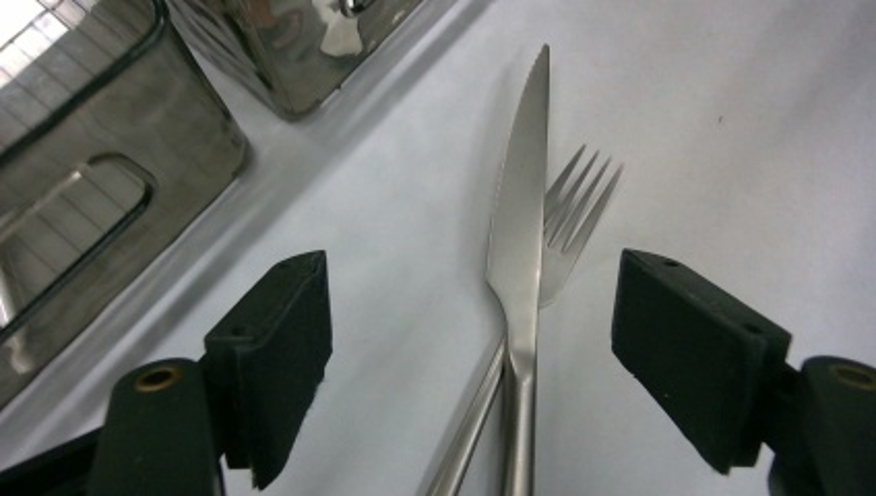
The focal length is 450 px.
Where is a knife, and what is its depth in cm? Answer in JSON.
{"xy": [519, 213], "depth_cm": 16.7}
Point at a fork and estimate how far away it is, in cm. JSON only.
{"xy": [567, 230], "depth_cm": 18.1}
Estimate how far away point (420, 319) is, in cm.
16.9
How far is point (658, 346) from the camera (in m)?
0.09
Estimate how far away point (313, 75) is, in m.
0.16
